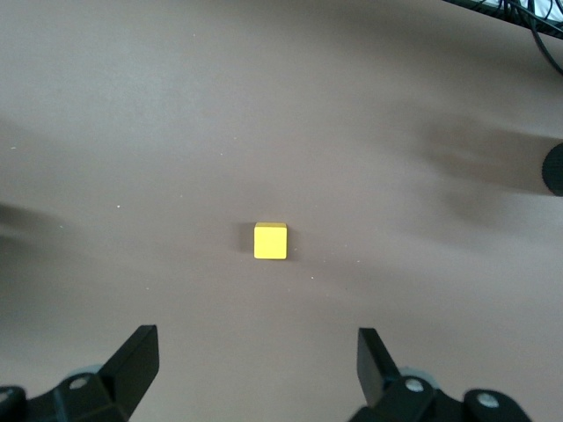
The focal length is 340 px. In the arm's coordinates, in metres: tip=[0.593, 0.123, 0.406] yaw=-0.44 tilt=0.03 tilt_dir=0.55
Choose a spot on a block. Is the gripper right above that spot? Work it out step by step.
Block: at (271, 242)
Where the gripper would land: (270, 229)
Gap right in the picture ~ 0.000 m
Gap up in the picture ~ -0.019 m
Picture right, in the arm's axes = (cos(yaw), sin(yaw)) = (cos(-0.44), sin(-0.44)) = (0.905, -0.426)
Picture up, in the arm's axes = (-sin(yaw), cos(yaw)) = (0.426, 0.905)
Move = gap right * picture right + gap up * picture up = 0.000 * (0.905, -0.426) + (-0.019) * (0.426, 0.905) = (-0.008, -0.017) m
New position = tip + move = (0.593, 0.123) + (-0.008, -0.017) = (0.585, 0.106) m
Distance to move = sqrt((-0.008)**2 + (-0.017)**2) = 0.019 m
Lined up (within 0.02 m)? 0.019 < 0.02, so yes
